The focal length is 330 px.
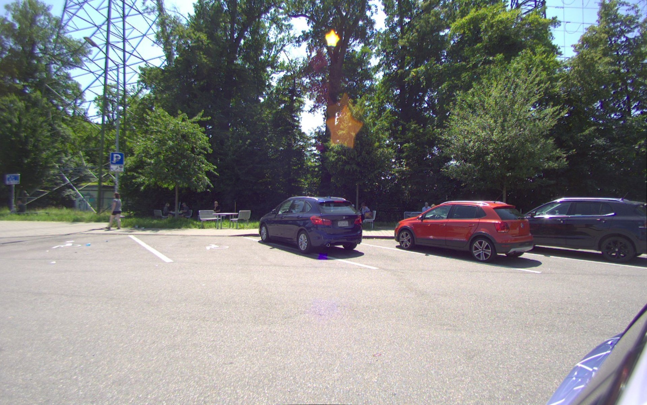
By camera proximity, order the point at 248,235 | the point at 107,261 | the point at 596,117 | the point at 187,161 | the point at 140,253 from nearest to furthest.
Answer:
the point at 107,261 → the point at 140,253 → the point at 248,235 → the point at 187,161 → the point at 596,117

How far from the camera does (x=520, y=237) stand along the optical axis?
799 centimetres

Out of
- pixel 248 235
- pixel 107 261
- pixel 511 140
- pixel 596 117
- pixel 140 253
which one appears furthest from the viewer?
pixel 596 117

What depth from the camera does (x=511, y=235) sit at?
26.1 ft

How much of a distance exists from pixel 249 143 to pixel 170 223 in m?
11.7

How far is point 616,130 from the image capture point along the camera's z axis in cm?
1983

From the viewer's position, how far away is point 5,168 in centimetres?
2636

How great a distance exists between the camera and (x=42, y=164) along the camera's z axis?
27.4m

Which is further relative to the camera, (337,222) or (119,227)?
(119,227)

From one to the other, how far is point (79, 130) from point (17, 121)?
100ft

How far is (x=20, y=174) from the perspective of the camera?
86.4ft

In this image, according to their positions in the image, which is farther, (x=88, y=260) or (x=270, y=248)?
(x=270, y=248)

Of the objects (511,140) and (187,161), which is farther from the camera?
(187,161)

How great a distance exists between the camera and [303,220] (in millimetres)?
9433

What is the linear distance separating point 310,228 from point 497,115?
579 inches

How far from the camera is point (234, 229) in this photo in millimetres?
15708

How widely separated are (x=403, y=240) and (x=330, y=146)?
8.62 metres

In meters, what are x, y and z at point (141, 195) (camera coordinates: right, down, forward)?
(-16.42, -0.29, 30.85)

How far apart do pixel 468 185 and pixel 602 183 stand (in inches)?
335

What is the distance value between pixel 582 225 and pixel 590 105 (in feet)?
53.5

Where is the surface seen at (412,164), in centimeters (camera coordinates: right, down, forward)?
(734, -255, 2635)

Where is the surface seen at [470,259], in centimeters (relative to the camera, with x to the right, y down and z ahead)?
(381, 147, 843)

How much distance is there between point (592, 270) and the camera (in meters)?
7.17
